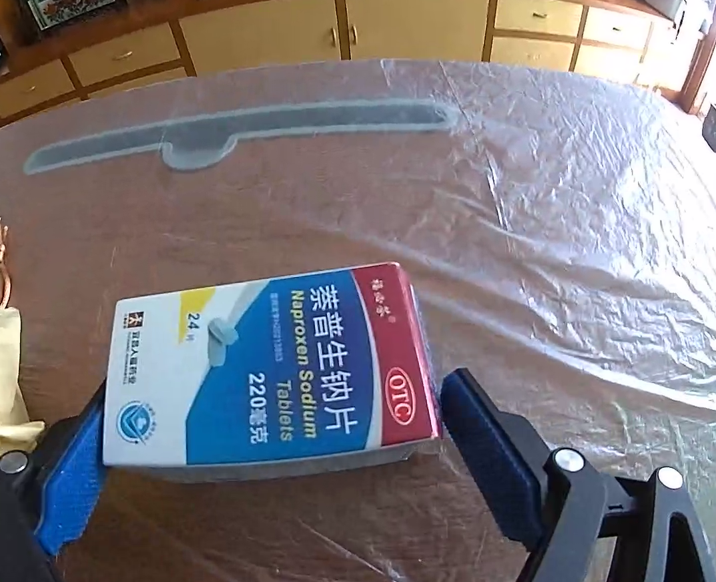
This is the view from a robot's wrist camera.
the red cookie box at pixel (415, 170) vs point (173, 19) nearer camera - Not found
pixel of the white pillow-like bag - Not visible
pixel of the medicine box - (279, 374)
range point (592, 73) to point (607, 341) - 196.0 cm
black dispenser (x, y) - Not in frame
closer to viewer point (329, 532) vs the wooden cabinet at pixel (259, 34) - Point (329, 532)
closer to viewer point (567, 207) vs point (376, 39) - Point (567, 207)
